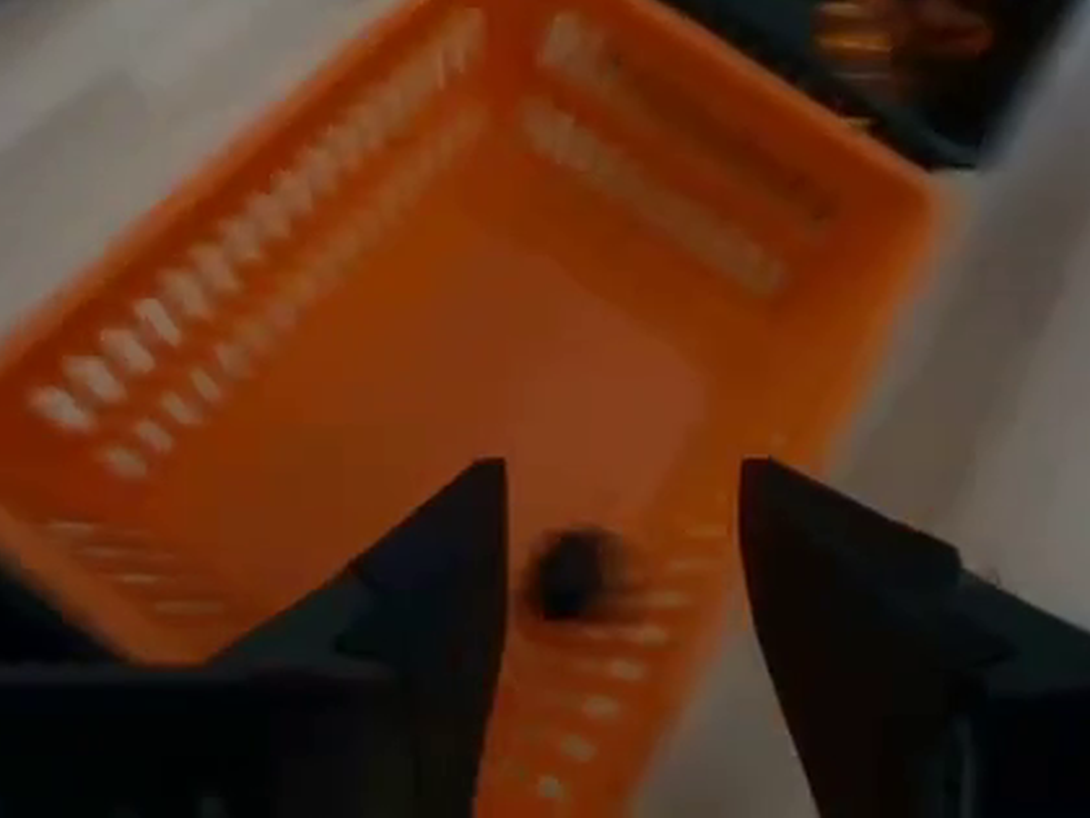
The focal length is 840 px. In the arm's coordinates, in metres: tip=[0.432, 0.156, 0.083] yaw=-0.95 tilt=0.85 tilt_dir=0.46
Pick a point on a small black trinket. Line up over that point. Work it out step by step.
Small black trinket: pixel (567, 577)
Where the gripper would land: (562, 605)
Gap right in the image ≈ 0.000 m
Gap up in the image ≈ 0.006 m
Image right, in the arm's axes = (cos(yaw), sin(yaw)) = (cos(-0.95), sin(-0.95)) = (0.582, -0.813)
Image up, in the arm's axes = (-sin(yaw), cos(yaw)) = (0.813, 0.582)
Move = gap right × image right + gap up × image up = 0.000 × (0.582, -0.813) + 0.006 × (0.813, 0.582) = (0.005, 0.003) m
Goal = tip + move = (0.432, 0.156) + (0.005, 0.003) = (0.437, 0.159) m
Length of the move = √(0.005² + 0.003²) = 0.006 m
Lined up to begin with (within 0.02 m)? 0.006 < 0.02, so yes
